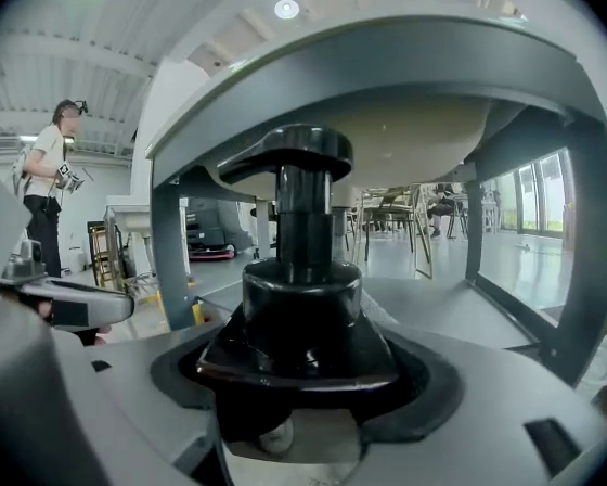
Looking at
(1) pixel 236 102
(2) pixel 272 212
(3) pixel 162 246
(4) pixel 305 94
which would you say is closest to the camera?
(4) pixel 305 94

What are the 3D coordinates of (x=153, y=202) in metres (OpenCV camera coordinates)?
(-0.304, -0.082, 0.256)

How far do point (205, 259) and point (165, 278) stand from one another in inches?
47.91

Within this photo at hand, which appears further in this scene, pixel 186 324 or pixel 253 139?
pixel 186 324

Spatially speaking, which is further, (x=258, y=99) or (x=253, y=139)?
(x=253, y=139)

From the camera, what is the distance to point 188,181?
32.7 centimetres

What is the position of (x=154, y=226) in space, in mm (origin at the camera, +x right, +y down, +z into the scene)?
(-301, -33, 261)

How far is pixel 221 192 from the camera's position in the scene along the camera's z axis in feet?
1.383

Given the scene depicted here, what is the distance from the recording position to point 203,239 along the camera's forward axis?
134.1 cm

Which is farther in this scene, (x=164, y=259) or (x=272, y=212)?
(x=272, y=212)

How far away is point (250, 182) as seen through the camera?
293 millimetres

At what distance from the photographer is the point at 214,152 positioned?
6.38 inches

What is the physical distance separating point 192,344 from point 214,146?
18.5 centimetres

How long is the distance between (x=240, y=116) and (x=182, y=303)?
1.256 ft

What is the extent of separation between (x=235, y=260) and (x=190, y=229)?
555 mm

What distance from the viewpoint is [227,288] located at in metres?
0.414

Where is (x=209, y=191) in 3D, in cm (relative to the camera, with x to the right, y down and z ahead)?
(-24.9, -13.7, 38.8)

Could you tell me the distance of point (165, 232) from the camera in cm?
28.3

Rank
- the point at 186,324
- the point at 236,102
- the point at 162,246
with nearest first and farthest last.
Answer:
the point at 236,102
the point at 162,246
the point at 186,324

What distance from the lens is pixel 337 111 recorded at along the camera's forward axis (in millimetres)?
110

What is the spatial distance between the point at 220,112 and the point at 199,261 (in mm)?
1492

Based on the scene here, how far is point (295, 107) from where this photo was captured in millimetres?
107

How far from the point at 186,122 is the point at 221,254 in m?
1.335
